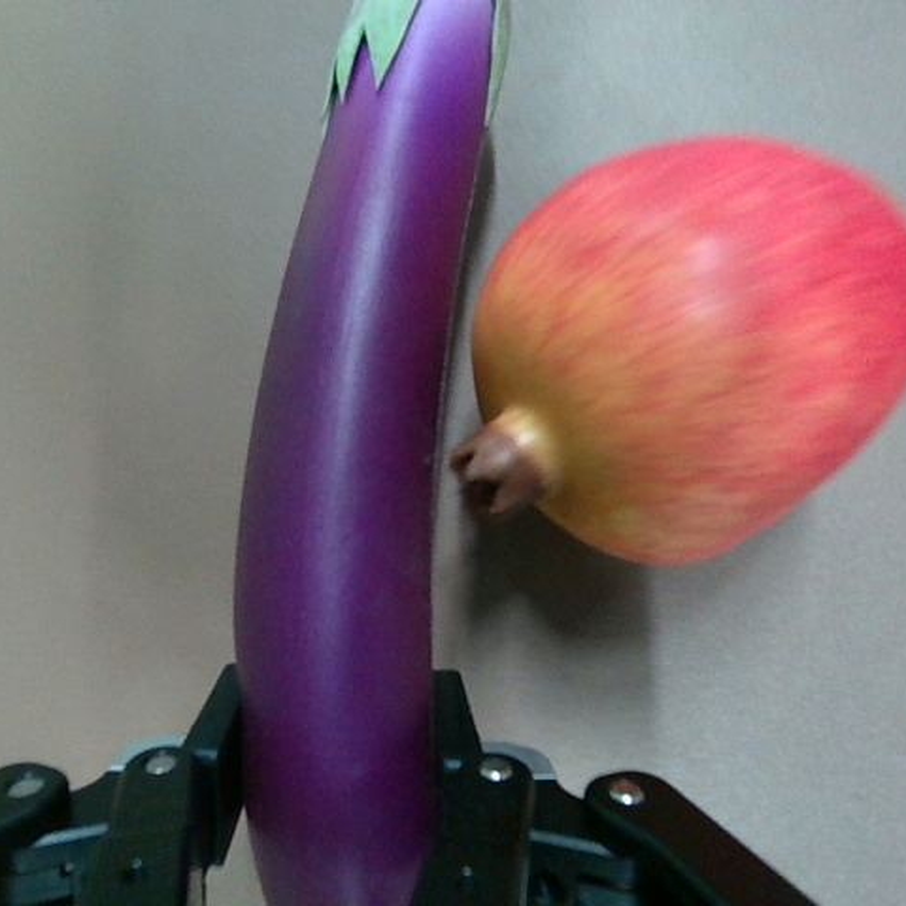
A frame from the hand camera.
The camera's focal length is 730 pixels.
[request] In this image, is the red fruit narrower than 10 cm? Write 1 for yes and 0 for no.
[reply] 1
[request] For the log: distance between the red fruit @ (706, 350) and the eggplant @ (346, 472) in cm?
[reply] Close to 5.6 cm.
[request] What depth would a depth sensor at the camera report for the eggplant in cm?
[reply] About 11.6 cm.
